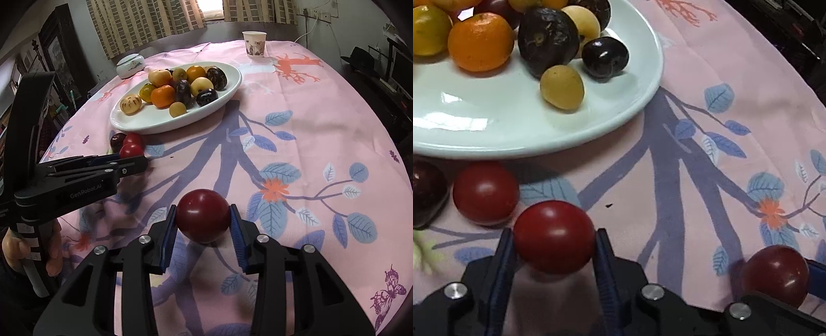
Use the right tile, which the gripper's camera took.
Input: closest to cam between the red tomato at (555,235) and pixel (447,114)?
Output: The red tomato at (555,235) and pixel (447,114) differ in depth, and the closer of them is the red tomato at (555,235).
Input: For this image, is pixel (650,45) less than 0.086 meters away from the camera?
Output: no
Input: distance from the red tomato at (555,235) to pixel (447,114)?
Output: Measured in 3D, the distance from the red tomato at (555,235) to pixel (447,114) is 0.107 meters.
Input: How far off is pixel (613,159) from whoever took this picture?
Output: From where the picture was taken, pixel (613,159) is about 0.178 meters away.
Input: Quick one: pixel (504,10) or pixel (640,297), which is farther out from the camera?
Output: When pixel (640,297) and pixel (504,10) are compared by camera distance, the farther is pixel (504,10).
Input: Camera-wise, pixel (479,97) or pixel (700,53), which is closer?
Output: Between pixel (700,53) and pixel (479,97), the nearer to the camera turns out to be pixel (479,97).
